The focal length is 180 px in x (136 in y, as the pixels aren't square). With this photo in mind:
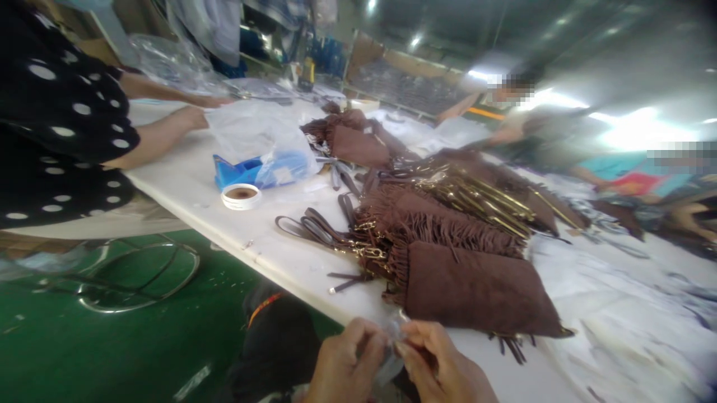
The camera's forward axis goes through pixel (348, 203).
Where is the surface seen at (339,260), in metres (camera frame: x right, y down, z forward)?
(-0.018, 0.153, 0.353)

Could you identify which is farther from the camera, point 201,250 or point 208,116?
point 201,250

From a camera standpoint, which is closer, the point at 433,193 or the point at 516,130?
the point at 433,193

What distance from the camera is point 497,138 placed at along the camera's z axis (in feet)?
4.227

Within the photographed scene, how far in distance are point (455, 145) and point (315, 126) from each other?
0.992 metres

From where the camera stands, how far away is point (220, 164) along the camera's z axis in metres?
0.369

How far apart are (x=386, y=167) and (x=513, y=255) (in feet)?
1.647

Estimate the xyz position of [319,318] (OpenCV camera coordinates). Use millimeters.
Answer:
(-79, 418, 482)

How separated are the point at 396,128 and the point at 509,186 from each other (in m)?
0.662

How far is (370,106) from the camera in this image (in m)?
1.132

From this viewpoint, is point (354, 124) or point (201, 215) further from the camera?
point (354, 124)

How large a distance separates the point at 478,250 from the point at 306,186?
457 millimetres

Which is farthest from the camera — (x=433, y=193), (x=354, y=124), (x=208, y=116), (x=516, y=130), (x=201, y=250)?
(x=516, y=130)

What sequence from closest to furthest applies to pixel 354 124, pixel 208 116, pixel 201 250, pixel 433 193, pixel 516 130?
pixel 208 116 → pixel 433 193 → pixel 354 124 → pixel 201 250 → pixel 516 130

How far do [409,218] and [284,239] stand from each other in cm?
27.0

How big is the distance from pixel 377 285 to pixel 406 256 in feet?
0.323

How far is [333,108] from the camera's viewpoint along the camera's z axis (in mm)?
1185

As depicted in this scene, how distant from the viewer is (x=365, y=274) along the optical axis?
1.089 ft

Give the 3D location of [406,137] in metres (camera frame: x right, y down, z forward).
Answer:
(0.312, -0.479, 0.953)

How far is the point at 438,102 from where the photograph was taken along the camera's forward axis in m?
1.978

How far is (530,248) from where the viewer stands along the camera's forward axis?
0.568m

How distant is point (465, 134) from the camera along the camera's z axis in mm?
1221

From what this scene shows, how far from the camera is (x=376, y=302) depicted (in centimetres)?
30.7
